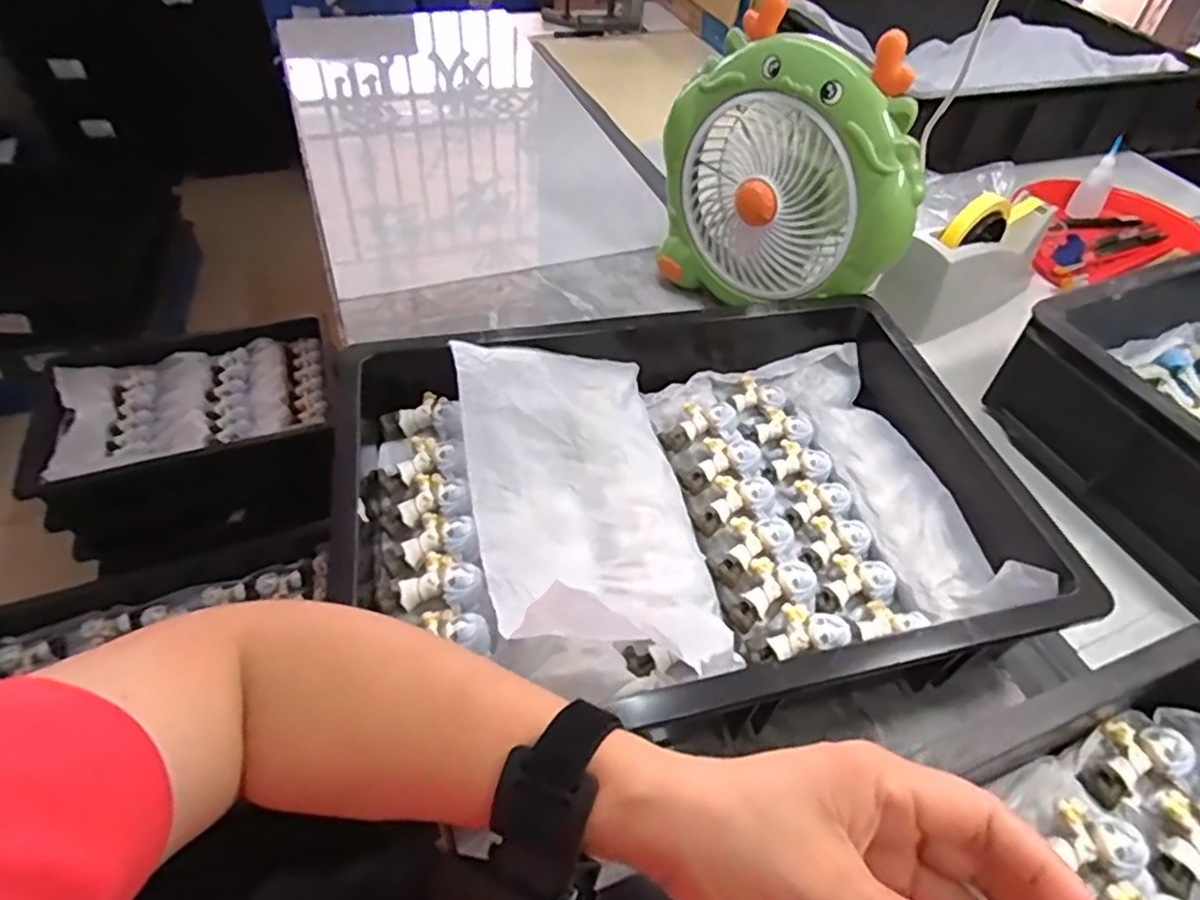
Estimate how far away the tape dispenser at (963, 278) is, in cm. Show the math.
Opposite edges: (888, 313), (1054, 210)
Actual size ≈ 21.1 cm
Apparent size = √((1054 - 888)² + (313 - 210)²) = 195 px
Focal length ≈ 690 px
Distance = focal length × actual size / apparent size = 690 × 21.1 / 195 = 74.7 cm
